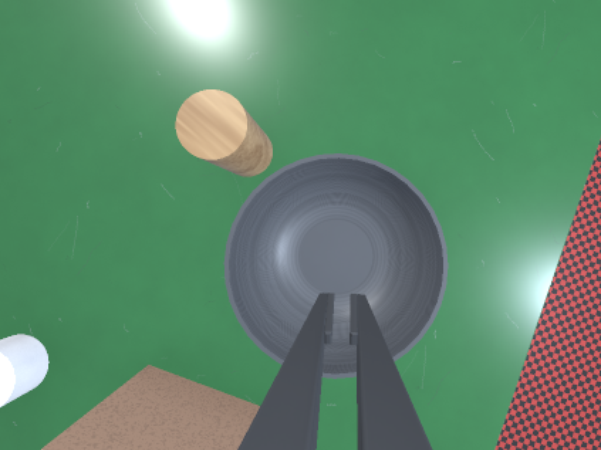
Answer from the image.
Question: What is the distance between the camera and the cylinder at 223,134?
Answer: ~7.8 inches

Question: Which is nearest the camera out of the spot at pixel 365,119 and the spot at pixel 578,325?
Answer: The spot at pixel 365,119

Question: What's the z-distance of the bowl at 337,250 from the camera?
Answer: ~10.5 inches

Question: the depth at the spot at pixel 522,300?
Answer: ~10.1 inches

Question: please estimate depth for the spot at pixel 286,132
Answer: ~10.8 inches

